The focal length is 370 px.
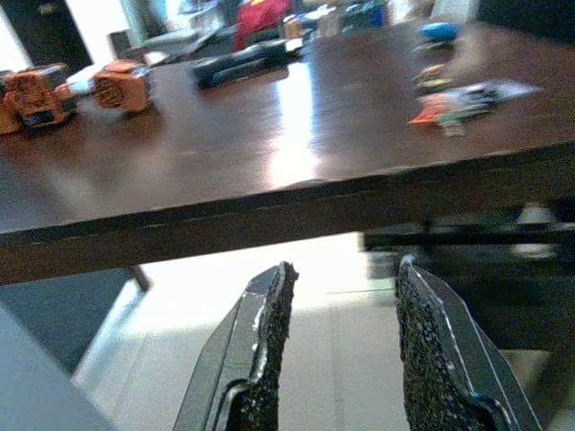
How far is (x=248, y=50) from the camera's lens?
0.66 m

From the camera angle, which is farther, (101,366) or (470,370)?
(101,366)

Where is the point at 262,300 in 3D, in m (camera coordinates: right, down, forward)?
(-0.007, 0.021, 0.088)

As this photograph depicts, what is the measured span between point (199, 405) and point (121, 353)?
1.09 metres

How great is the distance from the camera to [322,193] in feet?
1.00

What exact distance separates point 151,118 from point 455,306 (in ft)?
1.75

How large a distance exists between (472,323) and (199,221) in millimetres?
267

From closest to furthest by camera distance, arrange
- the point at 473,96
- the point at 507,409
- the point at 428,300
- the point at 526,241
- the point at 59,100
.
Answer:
the point at 507,409, the point at 428,300, the point at 473,96, the point at 59,100, the point at 526,241

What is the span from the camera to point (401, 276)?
0.359ft

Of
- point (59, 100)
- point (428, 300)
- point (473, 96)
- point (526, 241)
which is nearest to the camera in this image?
point (428, 300)

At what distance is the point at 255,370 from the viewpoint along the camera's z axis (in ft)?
0.23

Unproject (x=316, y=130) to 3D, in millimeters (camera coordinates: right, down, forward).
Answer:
(29, -90, 398)

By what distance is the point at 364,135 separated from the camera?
1.209 feet

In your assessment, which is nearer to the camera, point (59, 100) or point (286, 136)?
point (286, 136)

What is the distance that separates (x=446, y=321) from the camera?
8.1cm

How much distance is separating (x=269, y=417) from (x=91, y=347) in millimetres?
1152

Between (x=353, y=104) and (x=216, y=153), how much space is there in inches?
7.09

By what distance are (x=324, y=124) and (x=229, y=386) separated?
0.37 m

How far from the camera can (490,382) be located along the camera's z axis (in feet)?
0.22

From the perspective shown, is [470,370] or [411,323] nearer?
[470,370]

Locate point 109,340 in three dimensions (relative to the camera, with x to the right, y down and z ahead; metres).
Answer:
(-0.516, 0.363, 1.039)

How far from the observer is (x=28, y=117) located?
1.869 ft

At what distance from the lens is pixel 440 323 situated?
0.265ft
